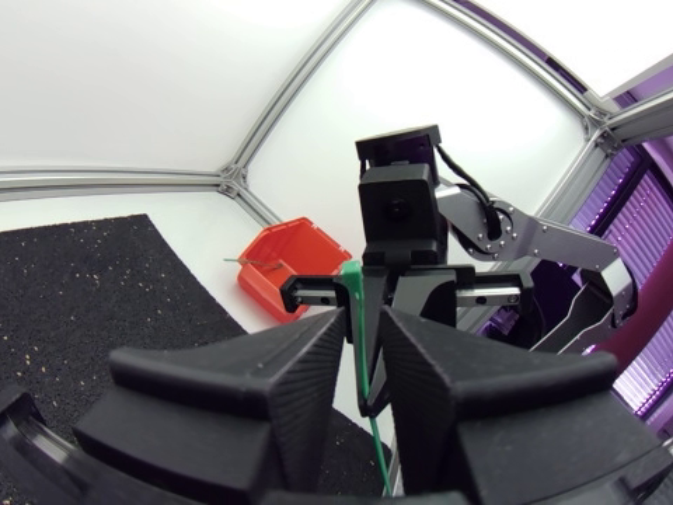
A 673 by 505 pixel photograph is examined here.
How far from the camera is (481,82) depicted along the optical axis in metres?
0.637

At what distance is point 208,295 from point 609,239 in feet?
9.240

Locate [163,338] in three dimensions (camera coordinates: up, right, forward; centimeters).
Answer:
(-11.3, -22.4, 35.7)

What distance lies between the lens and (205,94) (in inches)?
23.08

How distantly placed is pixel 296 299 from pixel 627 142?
78.4 cm

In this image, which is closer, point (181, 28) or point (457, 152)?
point (181, 28)

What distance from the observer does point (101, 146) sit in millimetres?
451

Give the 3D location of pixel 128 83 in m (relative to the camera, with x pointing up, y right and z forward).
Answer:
(0.281, -0.372, 0.409)

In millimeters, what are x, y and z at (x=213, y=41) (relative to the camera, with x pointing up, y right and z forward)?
(403, -250, 488)

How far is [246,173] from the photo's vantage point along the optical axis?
0.862 m

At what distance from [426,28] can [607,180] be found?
2.402 m

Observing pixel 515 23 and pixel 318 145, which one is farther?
pixel 318 145

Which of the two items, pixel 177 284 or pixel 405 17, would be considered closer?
pixel 177 284

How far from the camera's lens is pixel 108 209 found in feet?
1.529

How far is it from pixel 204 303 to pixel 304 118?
561 mm

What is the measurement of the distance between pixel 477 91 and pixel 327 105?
0.387m

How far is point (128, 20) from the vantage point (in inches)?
12.26

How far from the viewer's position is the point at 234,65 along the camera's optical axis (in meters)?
0.583

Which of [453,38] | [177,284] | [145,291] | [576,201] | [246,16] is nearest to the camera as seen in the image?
[145,291]

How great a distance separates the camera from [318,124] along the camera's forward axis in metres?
0.784

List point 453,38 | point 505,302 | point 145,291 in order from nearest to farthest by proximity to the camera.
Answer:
point 505,302, point 145,291, point 453,38

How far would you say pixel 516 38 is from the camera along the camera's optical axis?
1.809 feet

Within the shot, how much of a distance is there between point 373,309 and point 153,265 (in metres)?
0.416
